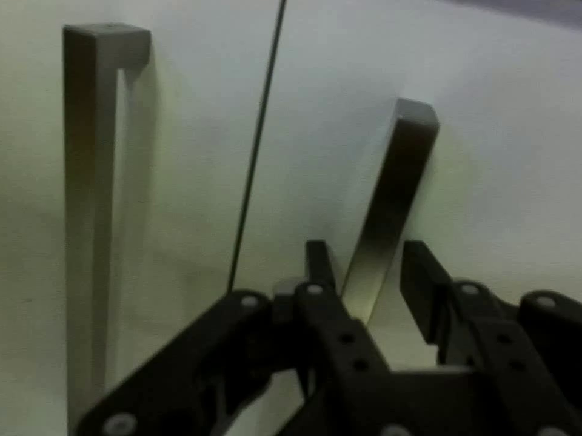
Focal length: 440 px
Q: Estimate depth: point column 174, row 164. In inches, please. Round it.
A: 7 inches
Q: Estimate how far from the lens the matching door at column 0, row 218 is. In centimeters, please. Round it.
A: 22 centimeters
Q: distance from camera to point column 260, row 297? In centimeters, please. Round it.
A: 12 centimeters
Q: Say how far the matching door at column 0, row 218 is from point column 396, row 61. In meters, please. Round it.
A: 0.20 meters
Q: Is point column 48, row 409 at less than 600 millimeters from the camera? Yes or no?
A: yes
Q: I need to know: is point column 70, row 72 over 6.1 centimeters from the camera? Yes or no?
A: yes
